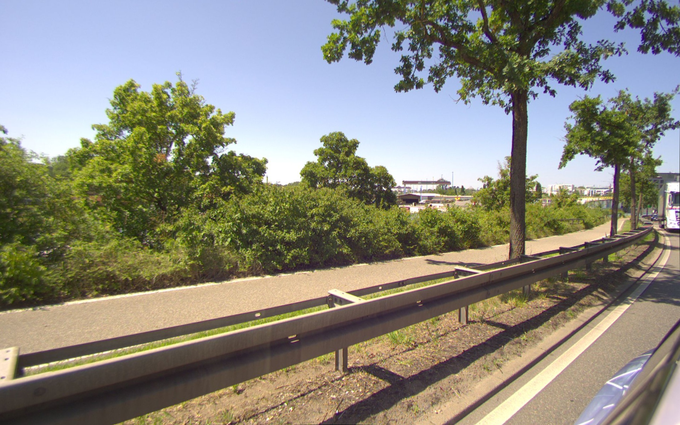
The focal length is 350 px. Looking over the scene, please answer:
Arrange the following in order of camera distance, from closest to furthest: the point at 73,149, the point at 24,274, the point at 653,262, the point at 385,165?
1. the point at 24,274
2. the point at 73,149
3. the point at 653,262
4. the point at 385,165

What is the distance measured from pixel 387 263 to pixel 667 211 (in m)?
38.2

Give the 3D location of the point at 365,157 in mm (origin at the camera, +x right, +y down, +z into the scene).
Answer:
(1409, -2348, 16689)

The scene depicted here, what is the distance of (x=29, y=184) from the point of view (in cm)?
587

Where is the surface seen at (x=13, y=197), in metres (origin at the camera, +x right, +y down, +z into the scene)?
(-4.45, -0.15, 4.86)

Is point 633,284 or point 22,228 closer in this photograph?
point 22,228

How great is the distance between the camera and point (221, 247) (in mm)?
6376

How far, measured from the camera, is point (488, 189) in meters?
24.0

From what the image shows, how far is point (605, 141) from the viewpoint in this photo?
47.7 feet

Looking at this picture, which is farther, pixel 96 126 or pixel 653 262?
pixel 653 262

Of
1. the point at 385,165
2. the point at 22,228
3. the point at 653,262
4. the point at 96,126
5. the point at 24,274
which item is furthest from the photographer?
the point at 385,165

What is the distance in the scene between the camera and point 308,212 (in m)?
7.70

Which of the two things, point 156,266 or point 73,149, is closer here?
point 156,266

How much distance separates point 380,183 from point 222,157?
10.7 metres

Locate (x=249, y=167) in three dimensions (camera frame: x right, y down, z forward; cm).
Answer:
(-242, -111, 991)

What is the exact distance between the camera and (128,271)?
514 centimetres

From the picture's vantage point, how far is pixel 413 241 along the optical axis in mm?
9680

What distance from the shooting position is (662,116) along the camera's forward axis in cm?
2192

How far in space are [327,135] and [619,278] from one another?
1230 centimetres

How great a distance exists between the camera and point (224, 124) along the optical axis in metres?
9.15

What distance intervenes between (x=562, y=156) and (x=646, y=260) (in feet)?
20.3

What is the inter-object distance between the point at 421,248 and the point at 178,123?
22.4 feet

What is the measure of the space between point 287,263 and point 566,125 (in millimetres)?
15069
